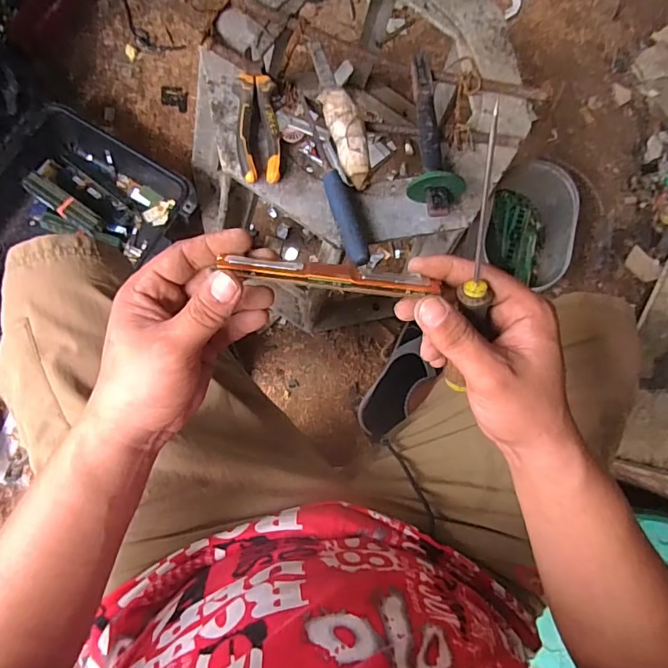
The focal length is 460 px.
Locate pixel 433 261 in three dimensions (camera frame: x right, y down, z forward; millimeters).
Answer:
(59, -43, 274)

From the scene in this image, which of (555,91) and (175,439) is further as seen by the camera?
(555,91)

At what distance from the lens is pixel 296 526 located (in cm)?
35.2

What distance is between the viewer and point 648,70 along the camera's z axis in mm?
1069

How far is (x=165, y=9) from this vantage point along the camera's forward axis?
0.920 m

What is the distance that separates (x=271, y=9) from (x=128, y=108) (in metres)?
0.451

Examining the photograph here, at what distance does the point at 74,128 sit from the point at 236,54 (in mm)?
445

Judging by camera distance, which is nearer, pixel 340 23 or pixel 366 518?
pixel 366 518

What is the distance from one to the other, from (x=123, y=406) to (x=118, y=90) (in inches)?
33.75

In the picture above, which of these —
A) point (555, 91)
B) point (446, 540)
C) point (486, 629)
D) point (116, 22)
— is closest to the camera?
point (486, 629)

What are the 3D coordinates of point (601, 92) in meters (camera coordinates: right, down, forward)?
(0.597, -0.539, 1.037)

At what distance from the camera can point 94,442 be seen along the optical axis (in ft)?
0.839

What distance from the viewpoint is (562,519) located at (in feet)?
0.911

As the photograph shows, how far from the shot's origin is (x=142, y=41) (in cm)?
90.0

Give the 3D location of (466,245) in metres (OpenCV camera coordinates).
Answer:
(0.262, -0.175, 0.920)

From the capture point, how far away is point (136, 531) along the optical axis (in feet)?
1.199

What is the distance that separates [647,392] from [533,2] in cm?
88.8

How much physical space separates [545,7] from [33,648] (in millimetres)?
1369

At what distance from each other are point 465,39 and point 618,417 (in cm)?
49.6

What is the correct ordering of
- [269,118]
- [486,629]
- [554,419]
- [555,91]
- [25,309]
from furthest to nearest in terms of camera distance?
[555,91], [269,118], [25,309], [486,629], [554,419]

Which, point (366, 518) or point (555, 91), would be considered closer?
point (366, 518)

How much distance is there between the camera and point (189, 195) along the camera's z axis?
795mm

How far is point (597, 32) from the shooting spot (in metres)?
1.056
